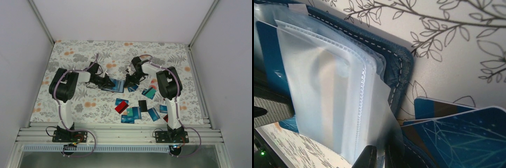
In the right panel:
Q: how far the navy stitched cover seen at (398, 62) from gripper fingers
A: Estimated at 5.5 cm.
